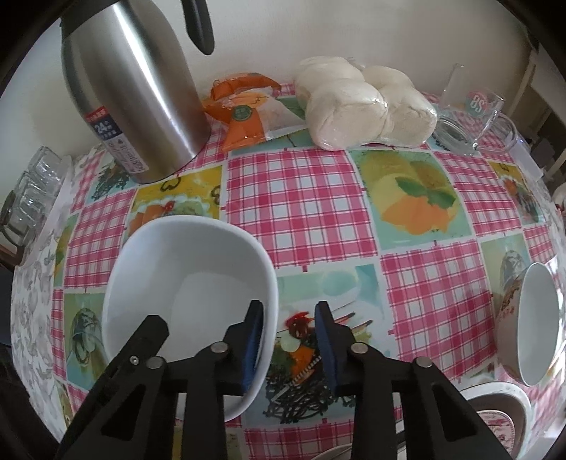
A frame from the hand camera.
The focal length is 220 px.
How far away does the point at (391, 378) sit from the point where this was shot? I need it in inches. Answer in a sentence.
From the lens, the point at (391, 378) is about 2.2 inches away.
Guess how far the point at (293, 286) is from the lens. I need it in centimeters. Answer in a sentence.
Looking through the camera, the point at (293, 286) is about 16.0 centimeters away.
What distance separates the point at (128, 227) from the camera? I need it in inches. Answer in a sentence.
The point at (128, 227) has a depth from the camera of 7.5 inches.
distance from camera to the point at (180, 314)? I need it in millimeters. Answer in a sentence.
From the viewpoint of this photo, the point at (180, 314) is 151 millimeters away.
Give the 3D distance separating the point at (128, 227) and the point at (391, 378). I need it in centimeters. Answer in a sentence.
The straight-line distance between the point at (128, 227) and the point at (391, 378) is 25.5 centimeters.
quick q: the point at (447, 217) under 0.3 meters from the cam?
Yes
